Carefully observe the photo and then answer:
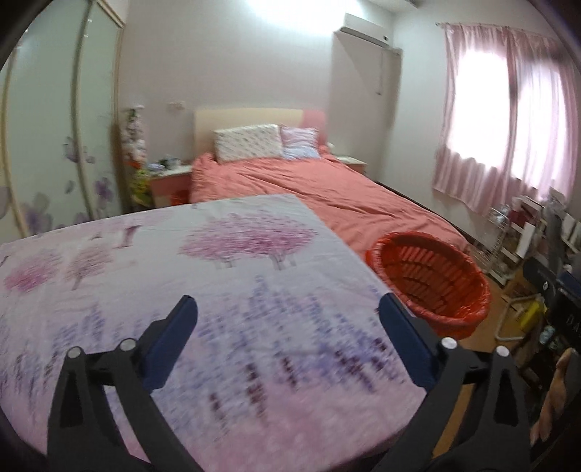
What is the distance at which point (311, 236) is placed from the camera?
0.419 m

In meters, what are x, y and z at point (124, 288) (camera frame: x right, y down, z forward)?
(-0.246, 0.076, 0.260)

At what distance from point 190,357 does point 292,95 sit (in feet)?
8.505

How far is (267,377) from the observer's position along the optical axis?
0.186 metres

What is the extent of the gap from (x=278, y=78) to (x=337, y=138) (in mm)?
1054

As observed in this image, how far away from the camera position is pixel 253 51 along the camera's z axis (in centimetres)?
172.9

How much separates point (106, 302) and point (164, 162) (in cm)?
210.3

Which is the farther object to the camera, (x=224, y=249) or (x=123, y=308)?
(x=224, y=249)

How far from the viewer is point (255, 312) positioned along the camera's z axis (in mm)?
258

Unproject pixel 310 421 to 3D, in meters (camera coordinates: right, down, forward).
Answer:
(0.019, 0.163, 0.147)

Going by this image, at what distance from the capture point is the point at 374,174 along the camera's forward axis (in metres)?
3.099

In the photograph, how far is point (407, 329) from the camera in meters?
0.078

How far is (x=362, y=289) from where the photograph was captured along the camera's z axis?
0.981 ft

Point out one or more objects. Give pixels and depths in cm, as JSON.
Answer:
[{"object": "nightstand", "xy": [169, 182], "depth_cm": 179.7}]

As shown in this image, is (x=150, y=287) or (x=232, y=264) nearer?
(x=150, y=287)

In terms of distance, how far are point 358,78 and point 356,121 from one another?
0.613 meters

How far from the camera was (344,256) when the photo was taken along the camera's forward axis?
1.206 feet

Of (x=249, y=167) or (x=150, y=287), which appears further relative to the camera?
(x=249, y=167)
